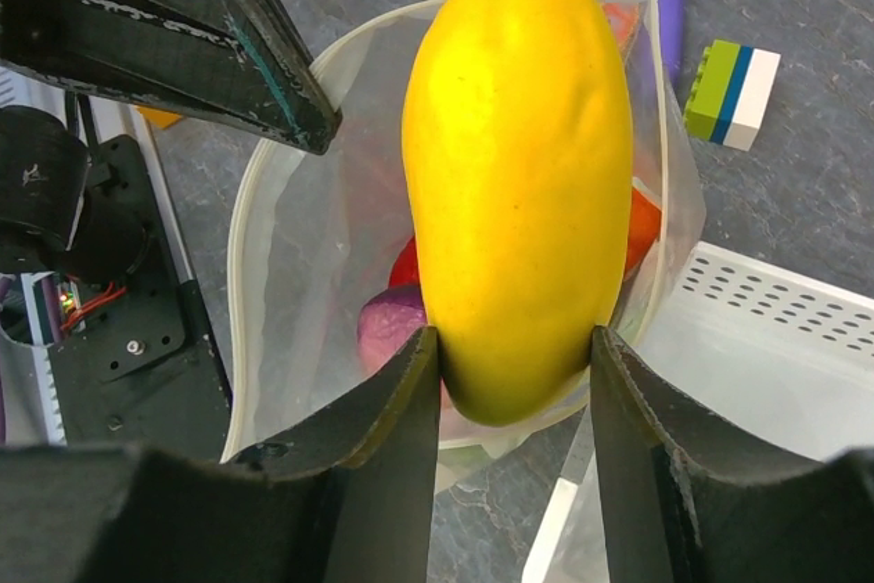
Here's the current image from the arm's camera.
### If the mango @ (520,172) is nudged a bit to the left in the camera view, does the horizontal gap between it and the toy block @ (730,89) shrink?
No.

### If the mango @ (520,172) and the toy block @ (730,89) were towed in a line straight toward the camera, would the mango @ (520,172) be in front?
Yes.

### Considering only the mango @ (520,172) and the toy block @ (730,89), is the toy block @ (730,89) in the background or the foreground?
The background.

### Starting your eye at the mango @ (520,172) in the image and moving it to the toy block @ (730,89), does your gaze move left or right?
Right.

